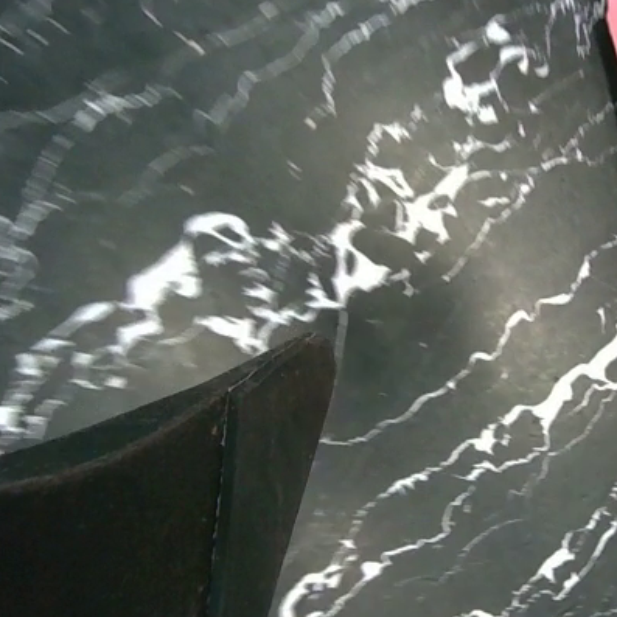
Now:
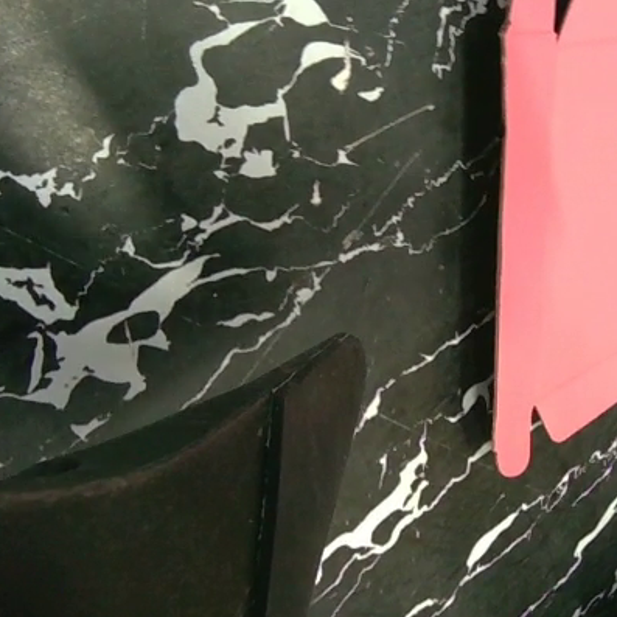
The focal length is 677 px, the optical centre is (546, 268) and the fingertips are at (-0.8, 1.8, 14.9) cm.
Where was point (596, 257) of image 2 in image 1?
out of view
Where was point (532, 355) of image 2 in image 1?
out of view
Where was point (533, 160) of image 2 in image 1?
out of view
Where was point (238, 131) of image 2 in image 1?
[474, 98]
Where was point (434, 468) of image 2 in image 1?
out of view
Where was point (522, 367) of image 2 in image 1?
out of view
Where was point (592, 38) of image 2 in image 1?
out of view
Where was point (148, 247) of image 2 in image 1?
[439, 159]
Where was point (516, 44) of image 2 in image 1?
out of view
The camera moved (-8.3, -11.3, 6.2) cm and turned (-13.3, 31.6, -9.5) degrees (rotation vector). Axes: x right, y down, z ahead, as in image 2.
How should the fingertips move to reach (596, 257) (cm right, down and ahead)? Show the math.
Same point in image 1: out of view, so can't triangulate
Depth by eye ~ 23.1 cm
Right of the camera = (x - centre x) * depth / focal length = (596 - 546) * 23.1 / 677 = 1.7 cm
Down from the camera = (y - centre y) * depth / focal length = (257 - 268) * 23.1 / 677 = -0.4 cm
Offset = (right, down, depth) - fingertips = (1.7, -0.4, 23.1) - (-0.8, 1.8, 14.9) = (2.5, -2.2, 8.2) cm
Is that point where the fingertips would close? no
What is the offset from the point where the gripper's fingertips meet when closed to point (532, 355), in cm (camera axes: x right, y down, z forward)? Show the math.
Same point in image 1: out of view, so can't triangulate
Depth by eye ~ 21.6 cm
Right of the camera = (x - centre x) * depth / focal length = (532 - 546) * 21.6 / 677 = -0.4 cm
Down from the camera = (y - centre y) * depth / focal length = (355 - 268) * 21.6 / 677 = 2.8 cm
Offset = (right, down, depth) - fingertips = (-0.4, 2.8, 21.6) - (-0.8, 1.8, 14.9) = (0.4, 1.0, 6.7) cm
Is that point where the fingertips would close? no
